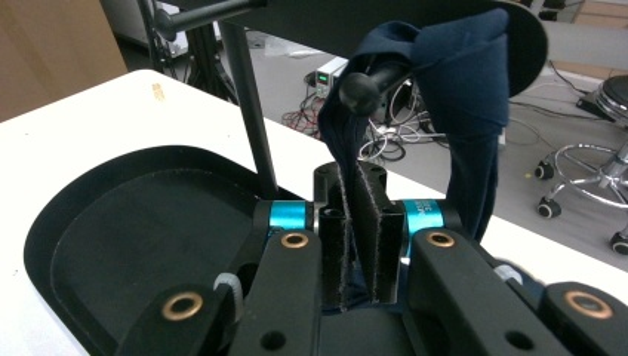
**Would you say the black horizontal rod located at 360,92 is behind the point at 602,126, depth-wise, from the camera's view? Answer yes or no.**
No

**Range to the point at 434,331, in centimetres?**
About 6 centimetres

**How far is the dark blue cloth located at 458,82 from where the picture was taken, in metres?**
About 0.07 metres

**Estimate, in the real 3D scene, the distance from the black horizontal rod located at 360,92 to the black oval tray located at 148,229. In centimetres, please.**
About 25 centimetres

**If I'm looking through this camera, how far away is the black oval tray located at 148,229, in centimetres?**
About 26 centimetres

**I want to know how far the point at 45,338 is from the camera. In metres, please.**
About 0.20 metres

